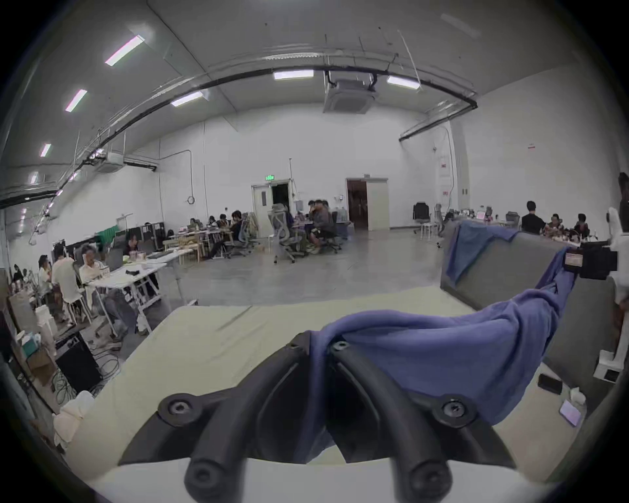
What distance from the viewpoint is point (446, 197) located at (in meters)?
6.272

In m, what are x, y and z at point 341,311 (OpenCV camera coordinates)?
(0.160, 0.358, 1.082)

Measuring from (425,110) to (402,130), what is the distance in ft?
5.221

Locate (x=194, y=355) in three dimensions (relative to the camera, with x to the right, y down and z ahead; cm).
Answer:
(-58.6, 50.3, 69.4)

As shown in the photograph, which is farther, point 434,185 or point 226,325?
point 434,185

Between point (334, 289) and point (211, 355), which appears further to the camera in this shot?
point (334, 289)

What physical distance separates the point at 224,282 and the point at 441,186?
27.740 ft

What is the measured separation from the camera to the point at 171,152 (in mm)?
5825

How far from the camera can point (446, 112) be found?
4535mm

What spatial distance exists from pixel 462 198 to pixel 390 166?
319.7cm

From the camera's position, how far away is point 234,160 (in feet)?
20.428

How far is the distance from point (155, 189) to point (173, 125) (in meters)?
2.940

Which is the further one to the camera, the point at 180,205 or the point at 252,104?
the point at 180,205

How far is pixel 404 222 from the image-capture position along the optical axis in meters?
7.138

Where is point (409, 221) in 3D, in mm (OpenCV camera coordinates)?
(3968, -1289, 7129)

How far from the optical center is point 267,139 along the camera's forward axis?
6.119m

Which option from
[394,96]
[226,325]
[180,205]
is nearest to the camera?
[226,325]

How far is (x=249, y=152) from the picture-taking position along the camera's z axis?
244.02 inches

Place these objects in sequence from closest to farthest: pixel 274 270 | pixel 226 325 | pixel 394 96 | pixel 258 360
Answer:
pixel 258 360
pixel 226 325
pixel 274 270
pixel 394 96

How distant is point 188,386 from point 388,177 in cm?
785.0

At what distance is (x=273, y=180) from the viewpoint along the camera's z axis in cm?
651.4

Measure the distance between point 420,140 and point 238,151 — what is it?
24.657 ft

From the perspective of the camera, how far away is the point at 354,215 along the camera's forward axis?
7068mm
